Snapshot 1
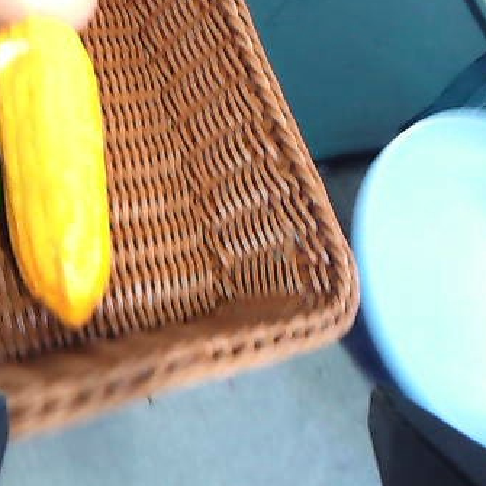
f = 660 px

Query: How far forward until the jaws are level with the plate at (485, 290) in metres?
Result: 0.272
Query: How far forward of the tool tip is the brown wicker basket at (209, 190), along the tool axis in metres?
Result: 0.226
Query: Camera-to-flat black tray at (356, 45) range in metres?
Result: 0.466
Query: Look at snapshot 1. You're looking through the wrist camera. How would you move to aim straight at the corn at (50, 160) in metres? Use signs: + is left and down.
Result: [+0.060, -0.009]
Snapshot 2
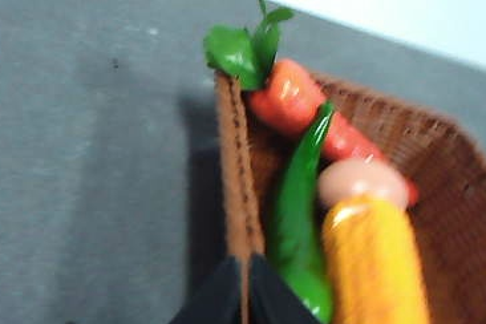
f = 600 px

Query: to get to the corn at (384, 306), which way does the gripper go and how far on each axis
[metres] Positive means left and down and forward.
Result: [-0.060, +0.095, +0.114]
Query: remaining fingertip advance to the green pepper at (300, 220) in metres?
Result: 0.169
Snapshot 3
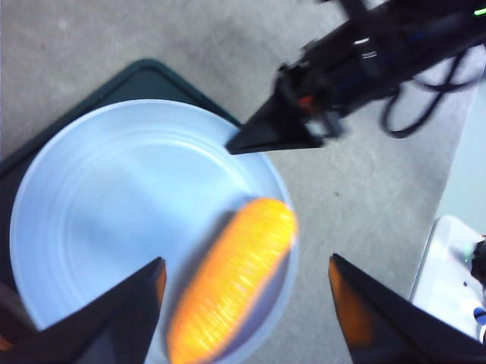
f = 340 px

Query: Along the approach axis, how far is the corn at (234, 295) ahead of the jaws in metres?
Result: 0.110
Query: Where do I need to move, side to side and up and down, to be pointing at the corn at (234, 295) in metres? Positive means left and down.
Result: [+0.011, +0.101]
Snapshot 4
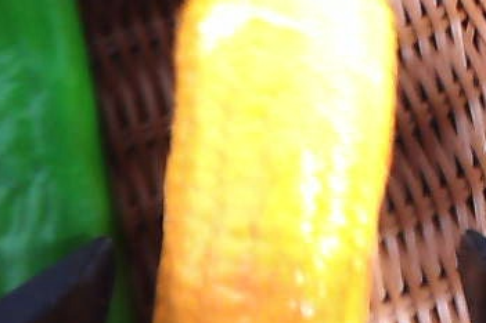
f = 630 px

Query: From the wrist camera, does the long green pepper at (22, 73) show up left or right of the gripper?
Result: left
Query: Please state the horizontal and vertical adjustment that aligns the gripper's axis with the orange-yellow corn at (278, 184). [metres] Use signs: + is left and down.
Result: [+0.003, -0.013]
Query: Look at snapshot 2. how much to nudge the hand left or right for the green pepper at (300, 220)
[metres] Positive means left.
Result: -0.028
